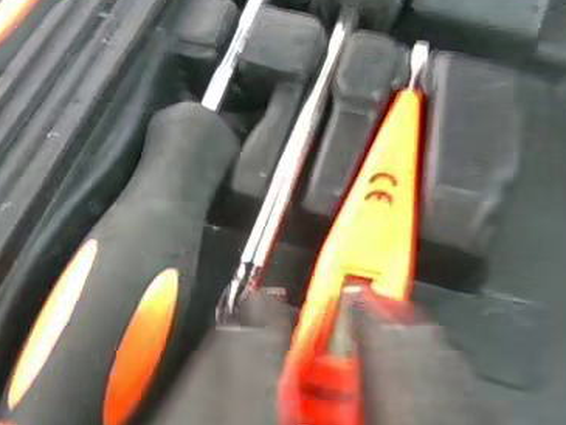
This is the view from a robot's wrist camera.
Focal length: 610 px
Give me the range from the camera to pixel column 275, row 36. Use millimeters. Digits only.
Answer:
148
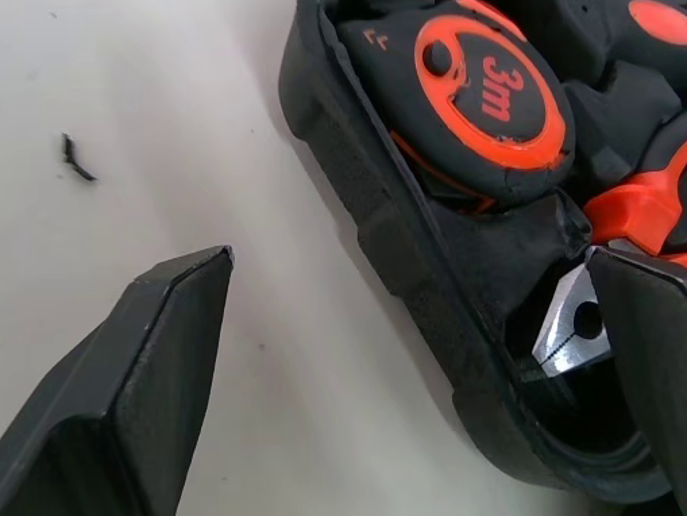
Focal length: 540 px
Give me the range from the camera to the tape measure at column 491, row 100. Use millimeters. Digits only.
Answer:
127
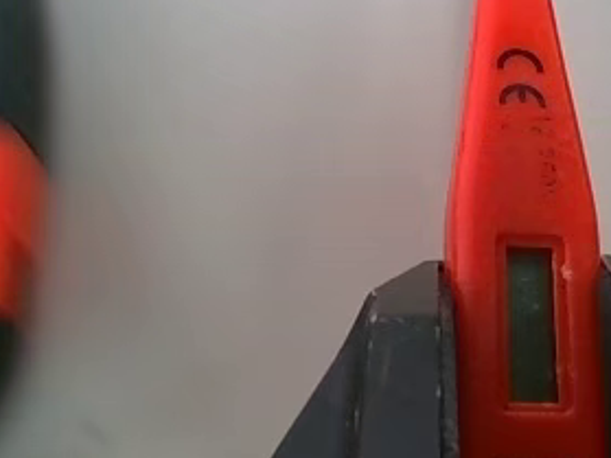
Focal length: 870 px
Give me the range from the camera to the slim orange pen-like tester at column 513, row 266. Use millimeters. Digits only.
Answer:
87
